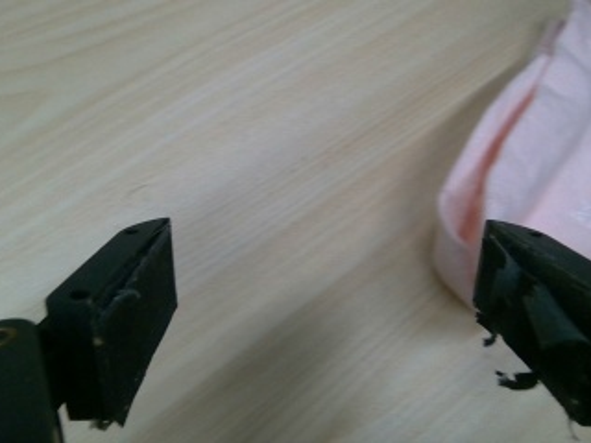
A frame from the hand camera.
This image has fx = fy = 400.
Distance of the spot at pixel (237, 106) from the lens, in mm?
Around 173 millimetres.
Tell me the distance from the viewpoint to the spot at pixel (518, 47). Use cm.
That's 20.8 centimetres.
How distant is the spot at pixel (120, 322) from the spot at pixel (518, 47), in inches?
Just about 9.0 inches.
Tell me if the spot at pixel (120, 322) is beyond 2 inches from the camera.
Yep.
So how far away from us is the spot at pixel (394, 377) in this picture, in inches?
Roughly 5.6 inches from the viewpoint.
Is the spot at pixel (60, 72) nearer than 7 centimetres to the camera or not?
Nope.
